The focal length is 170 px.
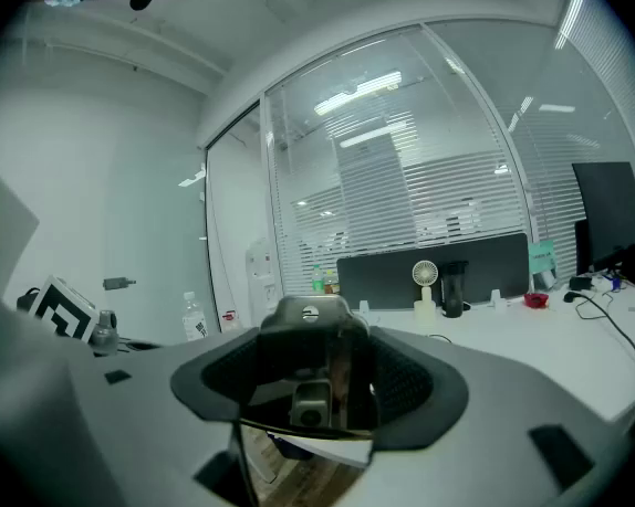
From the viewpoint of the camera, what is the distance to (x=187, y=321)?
1.237 ft

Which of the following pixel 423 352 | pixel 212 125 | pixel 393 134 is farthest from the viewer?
pixel 212 125

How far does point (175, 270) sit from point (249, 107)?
1552mm

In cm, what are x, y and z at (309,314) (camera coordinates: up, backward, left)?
(-3.7, -9.9, 0.5)

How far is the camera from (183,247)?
1231mm

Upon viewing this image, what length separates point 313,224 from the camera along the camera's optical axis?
0.889m

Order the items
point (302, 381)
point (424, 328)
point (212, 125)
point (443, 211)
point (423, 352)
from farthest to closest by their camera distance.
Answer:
point (212, 125) → point (443, 211) → point (424, 328) → point (302, 381) → point (423, 352)

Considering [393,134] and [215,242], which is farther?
[215,242]

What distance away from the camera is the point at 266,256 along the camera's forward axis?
210.1 cm

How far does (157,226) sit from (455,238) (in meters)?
1.934

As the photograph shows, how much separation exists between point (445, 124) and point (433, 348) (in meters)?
0.974

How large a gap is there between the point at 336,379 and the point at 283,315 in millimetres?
54

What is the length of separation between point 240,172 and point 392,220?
2.303 metres

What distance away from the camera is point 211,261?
1.666 m

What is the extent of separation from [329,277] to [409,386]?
0.707m

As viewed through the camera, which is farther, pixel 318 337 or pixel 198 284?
pixel 198 284

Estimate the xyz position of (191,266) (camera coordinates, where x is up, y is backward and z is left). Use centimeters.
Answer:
(-12.6, -129.2, 112.9)

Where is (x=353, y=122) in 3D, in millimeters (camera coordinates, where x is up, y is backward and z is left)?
(712, -756, -200)

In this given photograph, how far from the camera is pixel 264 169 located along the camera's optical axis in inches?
39.30

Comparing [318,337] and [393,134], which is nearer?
[318,337]

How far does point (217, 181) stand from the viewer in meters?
1.832

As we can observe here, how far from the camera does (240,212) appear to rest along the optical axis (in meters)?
2.141

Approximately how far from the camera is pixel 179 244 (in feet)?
3.959
